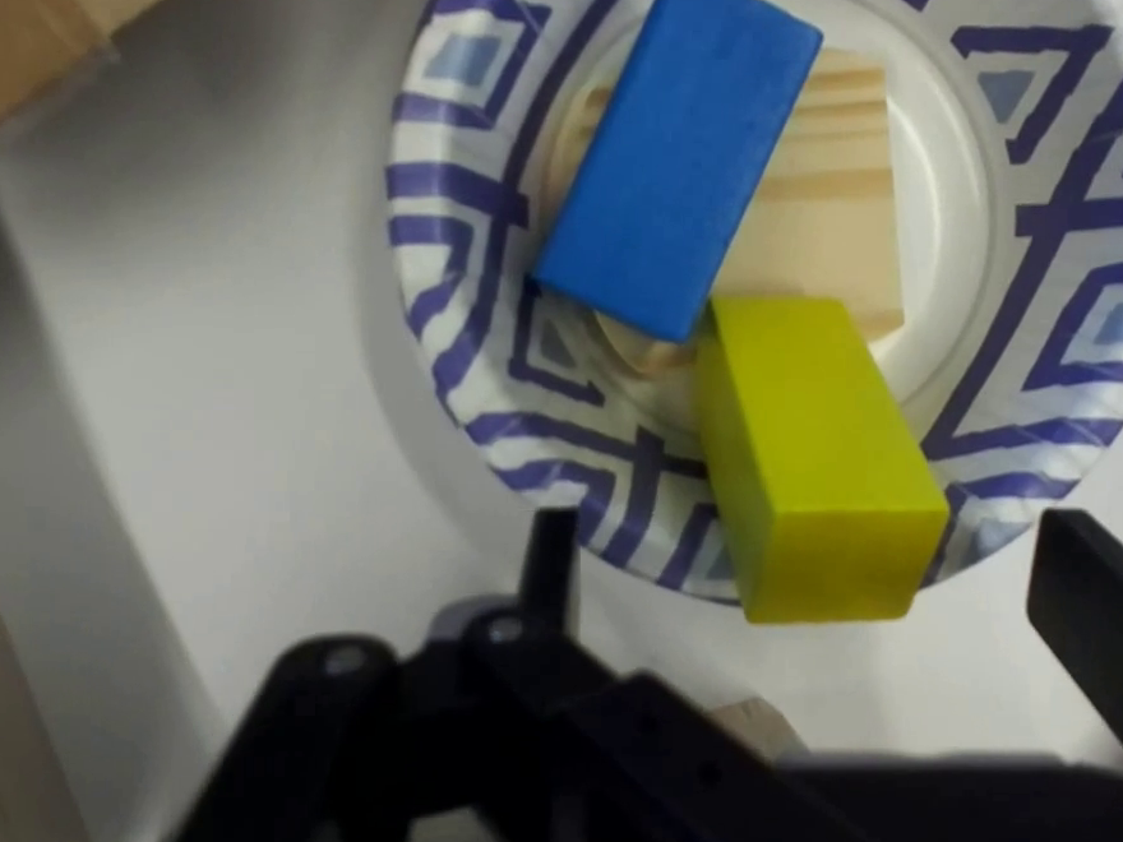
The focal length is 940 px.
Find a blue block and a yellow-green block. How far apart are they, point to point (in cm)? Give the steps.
Blue block: pixel (720, 61), depth ~ 15.9 cm
Yellow-green block: pixel (833, 512), depth ~ 14.1 cm
Gap in the image plane ~ 7.7 cm
Depth gap = 15.9 - 14.1 = 1.8 cm
Distance = sqrt(gap in the image plane**2 + depth gap**2) = sqrt(7.7**2 + 1.8**2) = 7.9 cm
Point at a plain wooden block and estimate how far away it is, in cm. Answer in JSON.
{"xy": [817, 237], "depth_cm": 19.4}
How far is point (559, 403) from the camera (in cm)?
17.7
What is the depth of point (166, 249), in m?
0.19
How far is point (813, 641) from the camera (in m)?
0.21
